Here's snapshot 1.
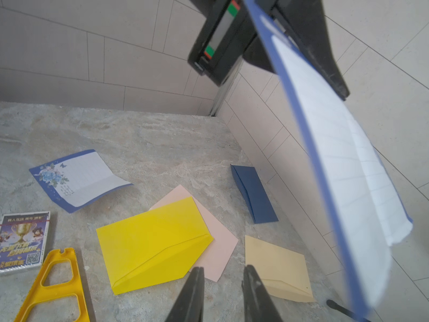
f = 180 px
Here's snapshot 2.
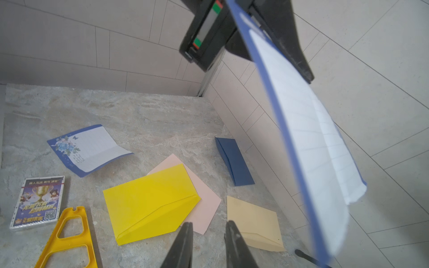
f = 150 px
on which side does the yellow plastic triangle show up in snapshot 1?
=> Left.
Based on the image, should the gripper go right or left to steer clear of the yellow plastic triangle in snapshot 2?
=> Right.
